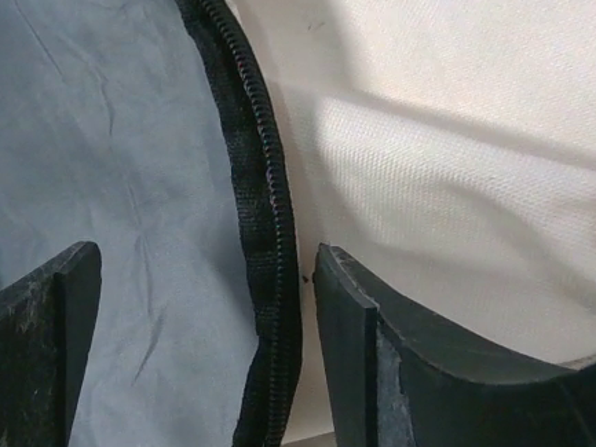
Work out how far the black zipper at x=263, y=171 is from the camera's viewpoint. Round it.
Roughly 14 cm from the viewpoint.
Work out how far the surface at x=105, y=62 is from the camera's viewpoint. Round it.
Roughly 17 cm from the viewpoint.
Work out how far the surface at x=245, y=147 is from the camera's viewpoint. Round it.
Roughly 14 cm from the viewpoint.
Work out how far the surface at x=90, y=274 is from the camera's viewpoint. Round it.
Roughly 14 cm from the viewpoint.
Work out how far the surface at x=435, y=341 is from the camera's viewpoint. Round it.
Roughly 9 cm from the viewpoint.
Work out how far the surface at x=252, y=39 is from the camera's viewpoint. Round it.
Roughly 17 cm from the viewpoint.
